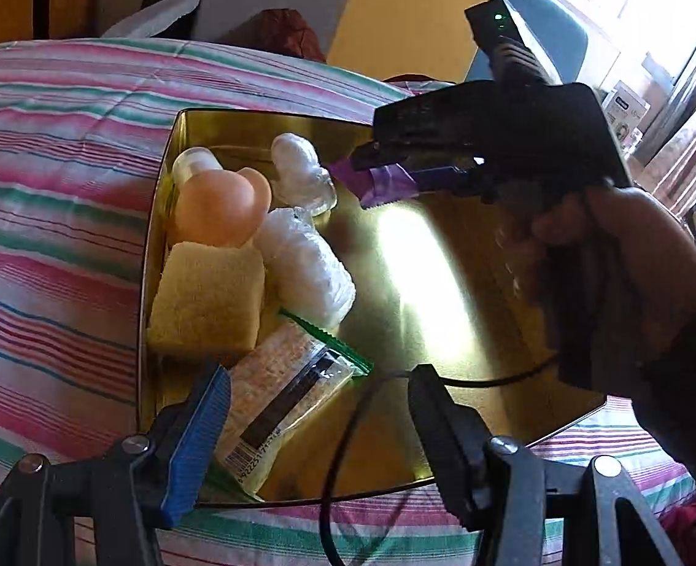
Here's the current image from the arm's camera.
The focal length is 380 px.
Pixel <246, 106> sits 14.4in from the camera.
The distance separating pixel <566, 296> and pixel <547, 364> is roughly 5.5in.
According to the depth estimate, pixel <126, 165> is 10.4in from the camera.
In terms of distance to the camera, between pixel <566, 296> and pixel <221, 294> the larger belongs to pixel <221, 294>.
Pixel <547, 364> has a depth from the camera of 10.3in.
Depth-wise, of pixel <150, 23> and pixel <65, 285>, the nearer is pixel <65, 285>.
